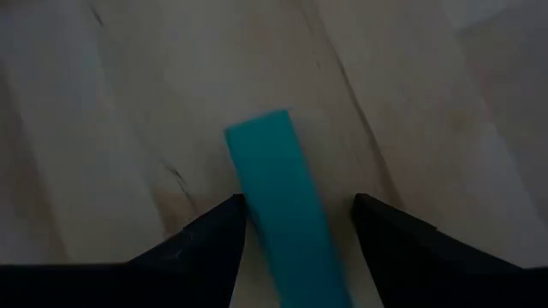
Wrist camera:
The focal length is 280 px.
Robot, how far are your fingertips from the cyan block at [282, 205] in cm?
1.7 centimetres.
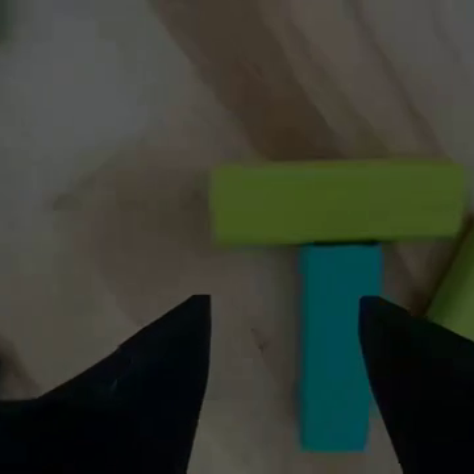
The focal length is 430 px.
Robot, how far are your fingertips from the yellow-green block at [337, 202] in cm?
3.8 centimetres.
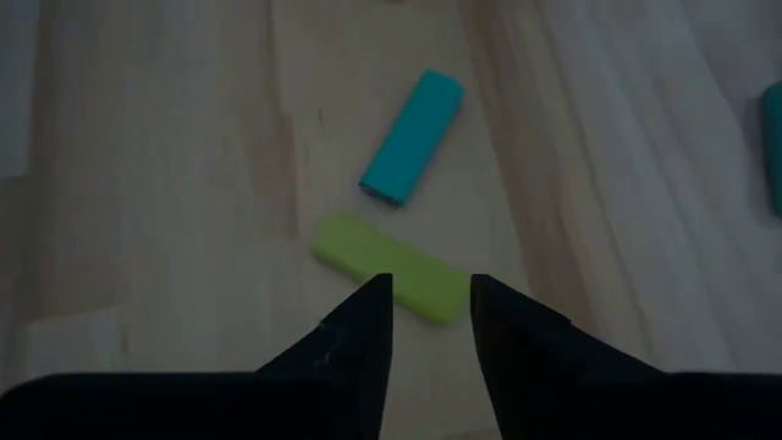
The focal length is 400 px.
Robot, how far are your fingertips from the cyan block at [413, 154] in cm?
10.7 centimetres.
